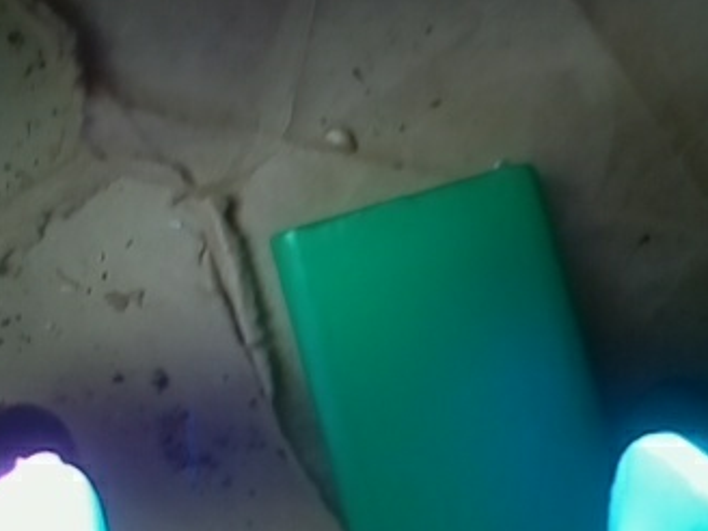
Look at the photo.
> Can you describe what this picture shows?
A green rectangular object rests on a cracked, dark-speckled pale surface, with bright gripper tips glowing in the two lower corners.
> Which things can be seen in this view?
A green rectangular block, a cracked and speckled surface, and two brightly glowing gripper tips at the bottom corners.
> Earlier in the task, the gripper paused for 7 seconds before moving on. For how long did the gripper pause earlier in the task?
The gripper paused for 7 seconds.
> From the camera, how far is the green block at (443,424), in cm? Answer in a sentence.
The green block at (443,424) appears at a camera distance of 8.5cm.
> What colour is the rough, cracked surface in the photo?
Greyish beige
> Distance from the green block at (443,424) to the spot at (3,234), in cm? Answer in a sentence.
The real-world distance between the spot at (3,234) and the green block at (443,424) is approximately 6.2cm.
